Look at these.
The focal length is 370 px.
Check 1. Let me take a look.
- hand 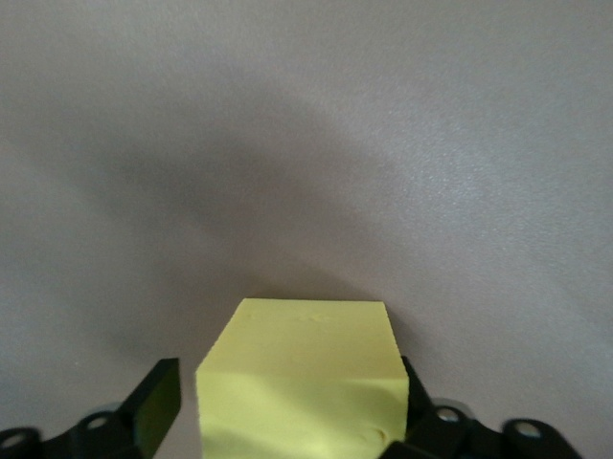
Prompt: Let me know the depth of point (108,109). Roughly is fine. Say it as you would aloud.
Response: Six inches

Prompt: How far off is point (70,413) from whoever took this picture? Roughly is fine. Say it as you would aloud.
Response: Seven inches

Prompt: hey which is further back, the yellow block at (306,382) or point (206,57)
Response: Point (206,57)

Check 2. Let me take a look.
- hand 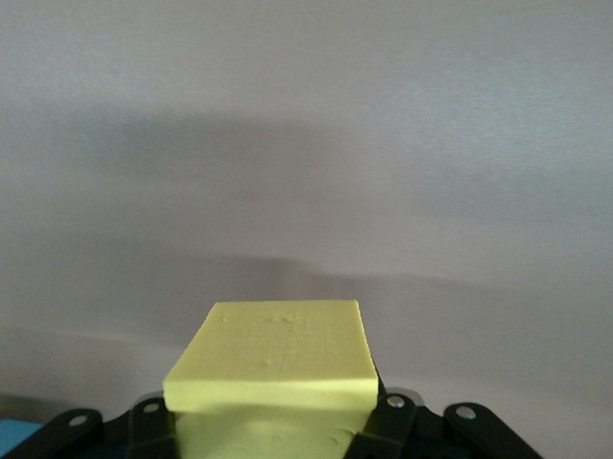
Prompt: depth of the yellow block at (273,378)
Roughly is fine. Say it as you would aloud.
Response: Four inches

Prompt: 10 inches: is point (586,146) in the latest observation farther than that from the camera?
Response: No

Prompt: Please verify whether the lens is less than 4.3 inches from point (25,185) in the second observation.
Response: No

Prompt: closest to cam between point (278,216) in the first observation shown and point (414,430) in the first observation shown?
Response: Point (414,430) in the first observation shown

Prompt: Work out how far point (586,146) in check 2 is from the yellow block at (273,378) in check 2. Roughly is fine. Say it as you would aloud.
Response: Eight inches

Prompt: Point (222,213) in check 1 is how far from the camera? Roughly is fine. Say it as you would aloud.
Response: Six inches

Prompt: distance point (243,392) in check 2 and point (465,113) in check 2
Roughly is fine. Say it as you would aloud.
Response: Seven inches

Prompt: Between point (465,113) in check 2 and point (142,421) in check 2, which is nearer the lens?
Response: Point (142,421) in check 2

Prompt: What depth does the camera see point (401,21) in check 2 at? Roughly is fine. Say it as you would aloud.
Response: Seven inches

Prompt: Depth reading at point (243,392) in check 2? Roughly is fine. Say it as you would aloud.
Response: Four inches

